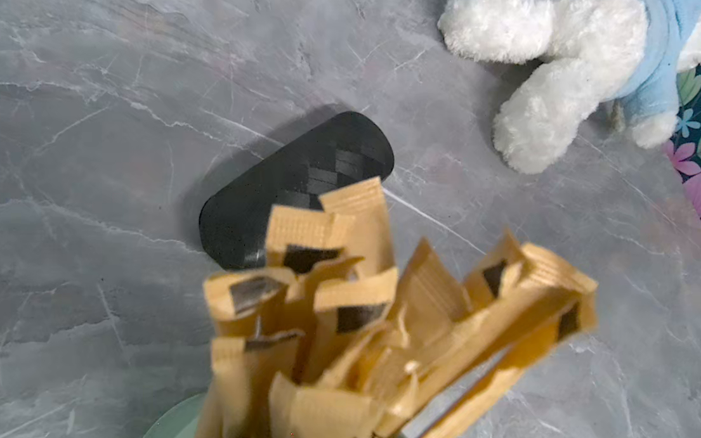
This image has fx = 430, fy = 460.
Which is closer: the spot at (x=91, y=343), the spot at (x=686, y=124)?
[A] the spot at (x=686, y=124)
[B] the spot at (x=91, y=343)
B

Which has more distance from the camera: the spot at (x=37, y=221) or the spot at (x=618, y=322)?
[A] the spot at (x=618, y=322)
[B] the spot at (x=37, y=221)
A

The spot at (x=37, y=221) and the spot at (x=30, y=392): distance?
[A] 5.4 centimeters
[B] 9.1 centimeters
B

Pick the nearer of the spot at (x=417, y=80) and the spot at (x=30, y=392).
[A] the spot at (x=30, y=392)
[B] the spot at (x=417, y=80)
A

